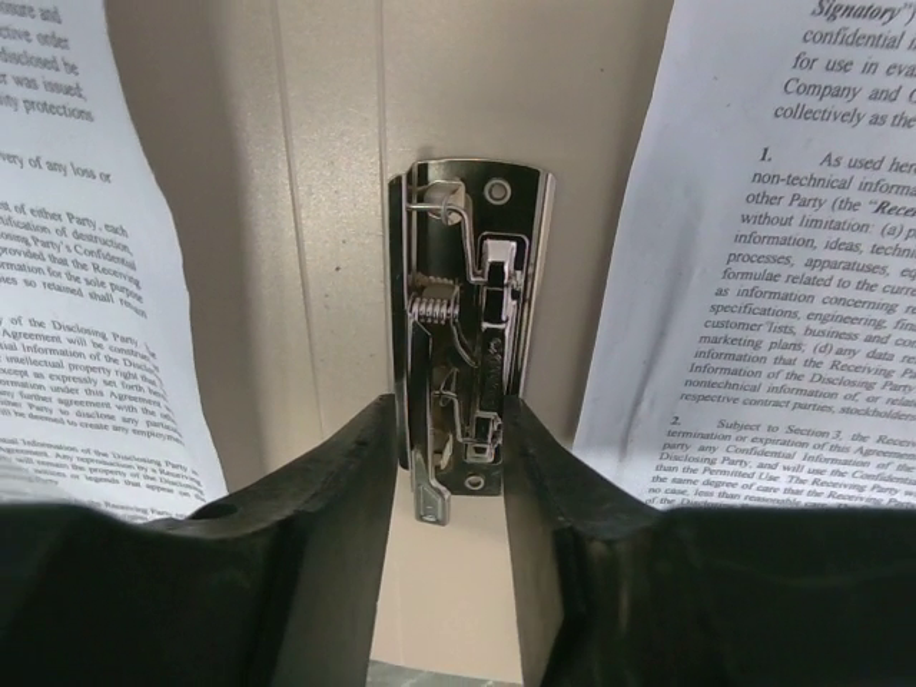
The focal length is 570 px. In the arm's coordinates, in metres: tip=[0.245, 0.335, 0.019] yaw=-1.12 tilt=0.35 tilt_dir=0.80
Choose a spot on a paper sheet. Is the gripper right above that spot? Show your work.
Paper sheet: at (103, 428)
Going straight down, the gripper lands at: (449, 410)
Offset right in the image ≈ -0.108 m
Offset up in the image ≈ -0.019 m
Image right, in the arm's axes = (cos(yaw), sin(yaw)) = (cos(-1.12), sin(-1.12)) = (0.436, -0.900)
Image up, in the arm's axes = (-sin(yaw), cos(yaw)) = (0.900, 0.436)
Move = offset right × image right + offset up × image up = -0.108 × (0.436, -0.900) + (-0.019) × (0.900, 0.436) = (-0.064, 0.089) m
Goal = tip + move = (0.245, 0.335) + (-0.064, 0.089) = (0.181, 0.424) m
Length of the move = √((-0.064)² + 0.089²) = 0.110 m
Lined up (within 0.02 m)? 0.110 ≥ 0.02, so no
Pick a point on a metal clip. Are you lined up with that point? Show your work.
Metal clip: at (468, 221)
Going straight down, the gripper lands at: (449, 410)
Offset right in the image ≈ 0.005 m
Offset up in the image ≈ 0.052 m
Image right, in the arm's axes = (cos(yaw), sin(yaw)) = (cos(-1.12), sin(-1.12)) = (0.436, -0.900)
Image up, in the arm's axes = (-sin(yaw), cos(yaw)) = (0.900, 0.436)
Move = offset right × image right + offset up × image up = 0.005 × (0.436, -0.900) + 0.052 × (0.900, 0.436) = (0.049, 0.018) m
Goal = tip + move = (0.245, 0.335) + (0.049, 0.018) = (0.294, 0.353) m
Length of the move = √(0.049² + 0.018²) = 0.052 m
Lined up (within 0.02 m)? 0.052 ≥ 0.02, so no
